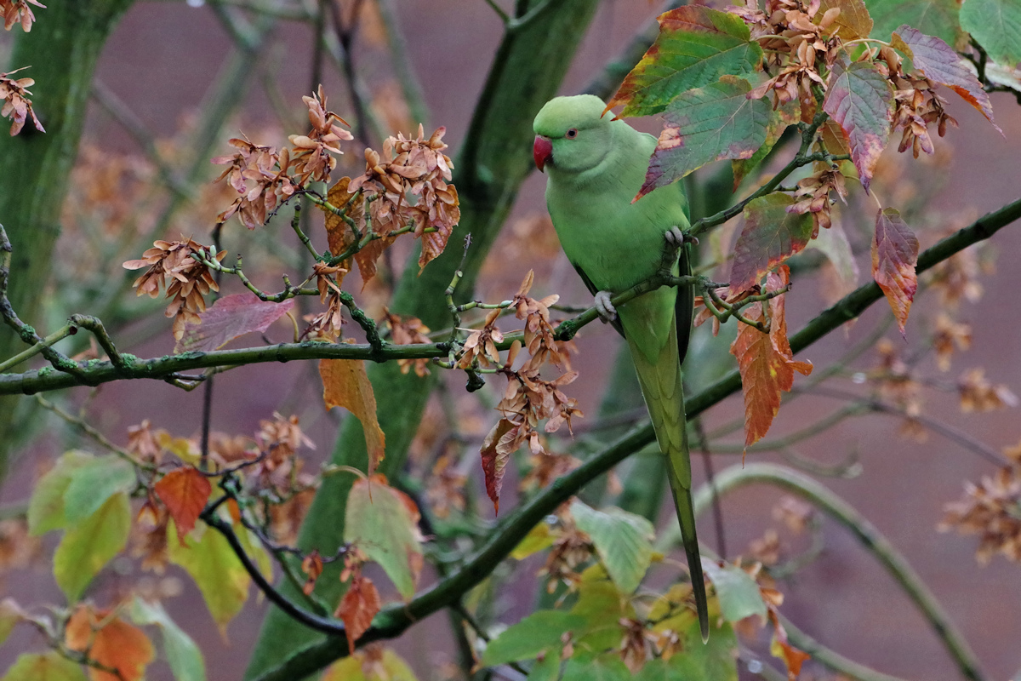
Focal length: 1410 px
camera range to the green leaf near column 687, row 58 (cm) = 79.1
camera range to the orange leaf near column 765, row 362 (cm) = 83.1
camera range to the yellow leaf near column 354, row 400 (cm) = 87.3
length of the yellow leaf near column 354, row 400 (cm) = 6.9
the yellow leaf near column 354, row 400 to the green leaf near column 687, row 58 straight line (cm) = 28.9
